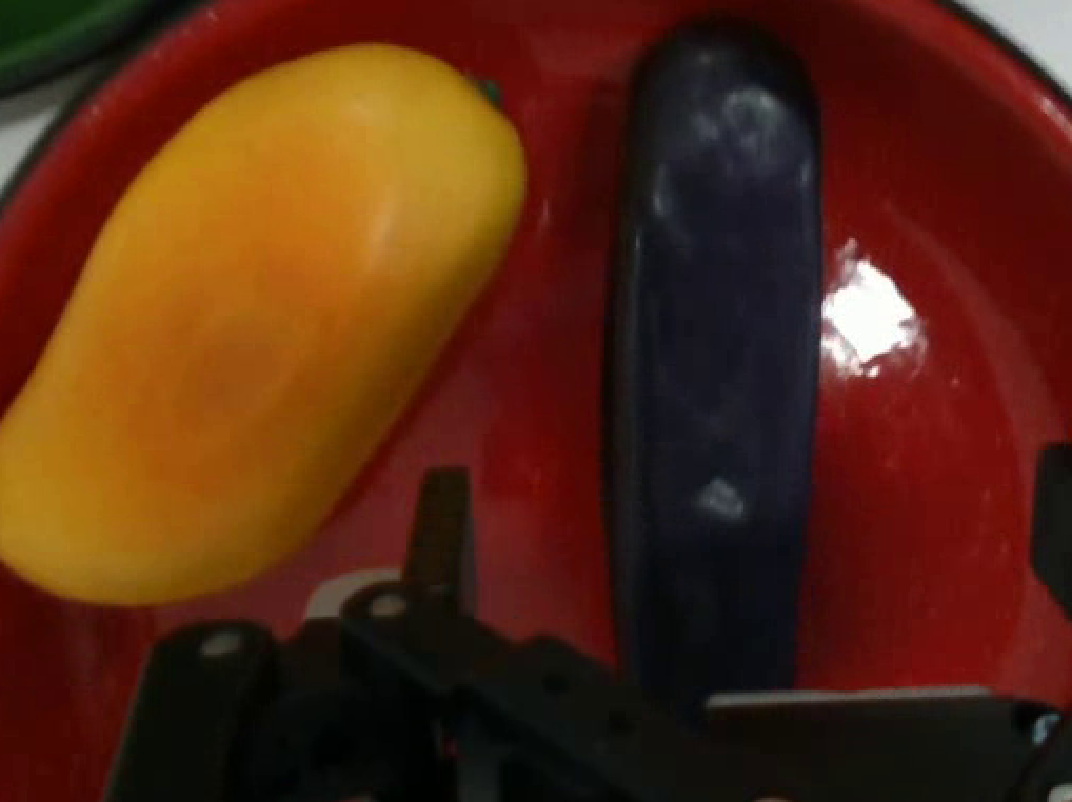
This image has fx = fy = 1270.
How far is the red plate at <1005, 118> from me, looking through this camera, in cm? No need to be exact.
22

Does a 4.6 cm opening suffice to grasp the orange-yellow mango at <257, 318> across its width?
No

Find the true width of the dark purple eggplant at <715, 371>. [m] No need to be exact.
0.04

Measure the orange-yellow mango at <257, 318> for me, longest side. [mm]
110

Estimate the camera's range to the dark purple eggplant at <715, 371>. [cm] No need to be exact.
22

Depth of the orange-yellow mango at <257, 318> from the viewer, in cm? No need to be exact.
21

